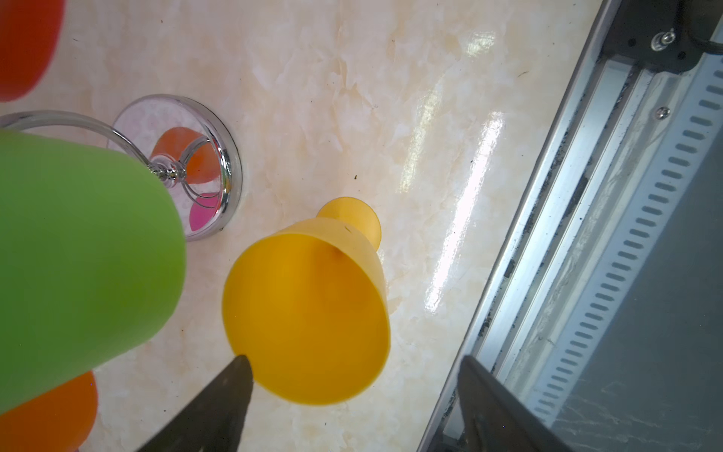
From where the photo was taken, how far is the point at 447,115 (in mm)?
244

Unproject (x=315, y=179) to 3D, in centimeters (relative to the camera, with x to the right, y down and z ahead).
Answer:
(-3.9, -4.6, 27.1)

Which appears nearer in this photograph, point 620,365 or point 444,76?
point 444,76

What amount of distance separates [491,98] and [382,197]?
0.440ft

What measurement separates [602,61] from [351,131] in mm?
229

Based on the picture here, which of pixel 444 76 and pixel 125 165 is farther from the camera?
pixel 444 76

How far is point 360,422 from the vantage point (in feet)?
1.086

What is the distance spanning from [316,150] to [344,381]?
0.667 feet

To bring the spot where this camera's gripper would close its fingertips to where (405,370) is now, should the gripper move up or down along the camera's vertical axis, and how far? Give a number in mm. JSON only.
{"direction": "down", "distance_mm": 114}

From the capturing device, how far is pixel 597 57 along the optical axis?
22.2 centimetres

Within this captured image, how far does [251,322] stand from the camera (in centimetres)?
13.6

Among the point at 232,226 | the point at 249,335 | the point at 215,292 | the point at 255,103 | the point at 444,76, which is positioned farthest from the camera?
the point at 215,292

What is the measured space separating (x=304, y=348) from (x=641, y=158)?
330 mm

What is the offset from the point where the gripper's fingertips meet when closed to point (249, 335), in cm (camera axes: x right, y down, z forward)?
(-5.3, 0.3, 3.9)

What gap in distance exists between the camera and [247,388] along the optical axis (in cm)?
9.1

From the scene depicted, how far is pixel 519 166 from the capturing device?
0.247m

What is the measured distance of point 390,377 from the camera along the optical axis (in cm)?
31.2

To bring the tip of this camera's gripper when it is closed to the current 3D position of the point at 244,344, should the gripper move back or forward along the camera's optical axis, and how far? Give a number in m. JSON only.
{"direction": "forward", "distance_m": 0.036}

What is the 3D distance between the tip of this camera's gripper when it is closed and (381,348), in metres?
0.032

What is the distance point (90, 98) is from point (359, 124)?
11.89 inches

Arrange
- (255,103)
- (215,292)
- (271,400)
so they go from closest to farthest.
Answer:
(255,103)
(215,292)
(271,400)

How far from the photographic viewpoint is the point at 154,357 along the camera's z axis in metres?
0.348

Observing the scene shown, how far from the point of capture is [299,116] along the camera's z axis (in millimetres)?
260

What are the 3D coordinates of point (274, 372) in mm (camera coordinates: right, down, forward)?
(-41, 73, 135)

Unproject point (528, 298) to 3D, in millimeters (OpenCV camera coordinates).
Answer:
(193, 73, 276)

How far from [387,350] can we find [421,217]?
17.3cm

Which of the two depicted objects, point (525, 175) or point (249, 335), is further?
point (525, 175)
